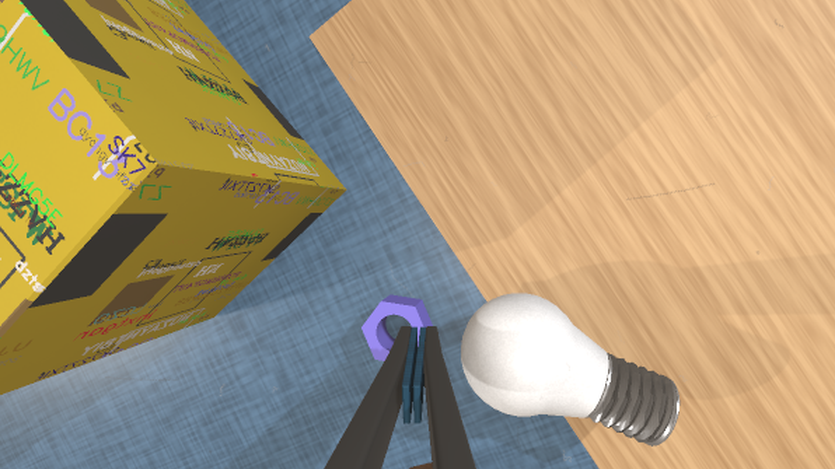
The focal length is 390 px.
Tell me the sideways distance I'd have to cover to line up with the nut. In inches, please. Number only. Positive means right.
-0.7
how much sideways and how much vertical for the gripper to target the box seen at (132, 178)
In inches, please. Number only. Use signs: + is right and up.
[-2.1, 2.7]
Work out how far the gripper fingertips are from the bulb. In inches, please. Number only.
2.0
